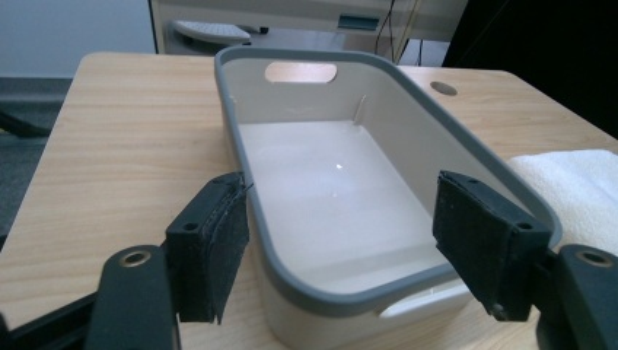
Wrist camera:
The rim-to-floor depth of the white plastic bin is 8.8 cm.
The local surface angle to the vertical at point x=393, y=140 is 4 degrees.
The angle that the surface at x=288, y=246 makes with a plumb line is 89 degrees.
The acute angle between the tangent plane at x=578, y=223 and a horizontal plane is 38 degrees.
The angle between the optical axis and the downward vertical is 49 degrees.
